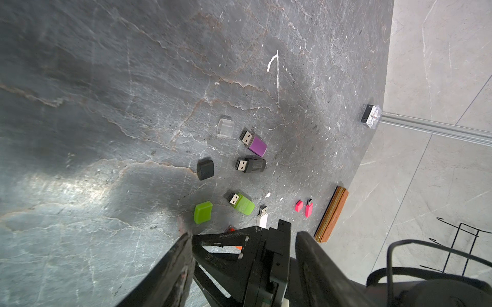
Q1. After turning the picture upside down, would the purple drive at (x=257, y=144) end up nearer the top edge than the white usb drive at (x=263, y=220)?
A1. no

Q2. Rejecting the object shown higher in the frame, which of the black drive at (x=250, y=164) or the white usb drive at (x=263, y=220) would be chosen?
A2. the white usb drive

